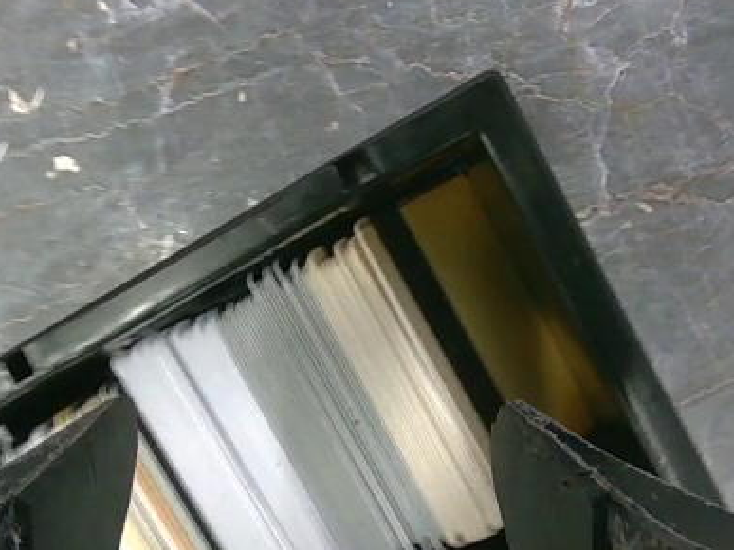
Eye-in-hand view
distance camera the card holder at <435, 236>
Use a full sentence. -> Looking through the camera, the card holder at <435, 236> is about 18.9 centimetres away.
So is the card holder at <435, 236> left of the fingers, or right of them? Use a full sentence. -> With respect to the fingers, the card holder at <435, 236> is located on the right.
